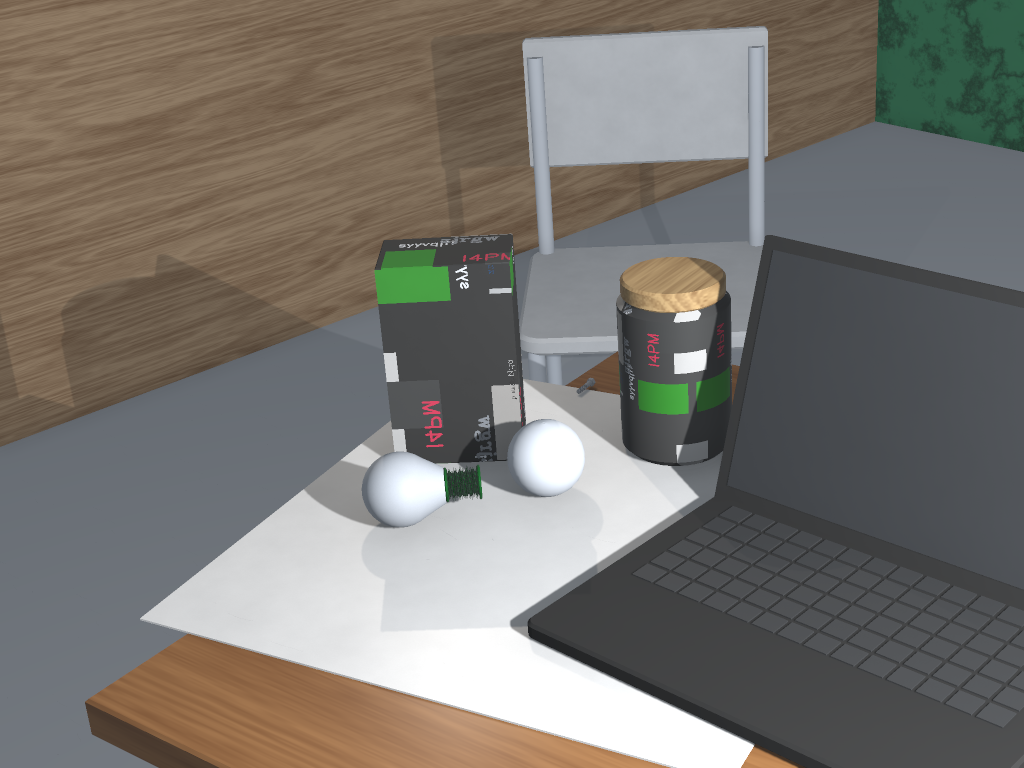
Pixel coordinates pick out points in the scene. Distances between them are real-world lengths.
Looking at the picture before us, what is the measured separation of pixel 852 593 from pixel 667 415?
0.743 feet

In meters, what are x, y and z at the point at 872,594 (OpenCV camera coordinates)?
(0.227, 0.132, 1.022)

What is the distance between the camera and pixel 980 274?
3.93m

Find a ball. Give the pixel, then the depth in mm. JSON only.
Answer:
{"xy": [546, 457], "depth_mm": 1156}

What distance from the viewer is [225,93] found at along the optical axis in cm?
355.5

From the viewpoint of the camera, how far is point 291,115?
145.04 inches

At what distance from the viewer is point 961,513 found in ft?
3.37

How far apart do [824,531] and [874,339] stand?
135 millimetres

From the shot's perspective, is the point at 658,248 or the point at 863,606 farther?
the point at 658,248

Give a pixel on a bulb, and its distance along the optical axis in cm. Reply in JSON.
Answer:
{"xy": [413, 488], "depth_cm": 113.5}

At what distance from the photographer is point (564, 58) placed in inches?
110.73

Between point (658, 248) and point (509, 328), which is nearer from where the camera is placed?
point (509, 328)

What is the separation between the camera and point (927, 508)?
1043 millimetres

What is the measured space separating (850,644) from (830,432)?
0.17 metres

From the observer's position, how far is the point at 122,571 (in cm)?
293.9

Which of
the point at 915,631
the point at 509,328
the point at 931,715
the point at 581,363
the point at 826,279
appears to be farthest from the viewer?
the point at 581,363

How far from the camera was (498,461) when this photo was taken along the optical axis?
4.087 feet

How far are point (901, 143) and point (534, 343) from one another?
8.677 feet

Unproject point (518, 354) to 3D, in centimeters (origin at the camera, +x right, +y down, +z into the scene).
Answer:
(0.5, -2.2, 123.6)
